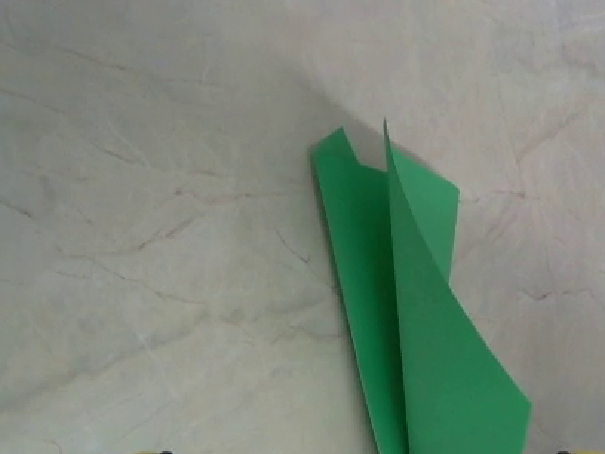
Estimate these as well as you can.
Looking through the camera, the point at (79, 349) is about 154 millimeters away.
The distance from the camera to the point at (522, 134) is 270 millimeters.
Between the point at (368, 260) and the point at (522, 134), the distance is 118 millimeters.
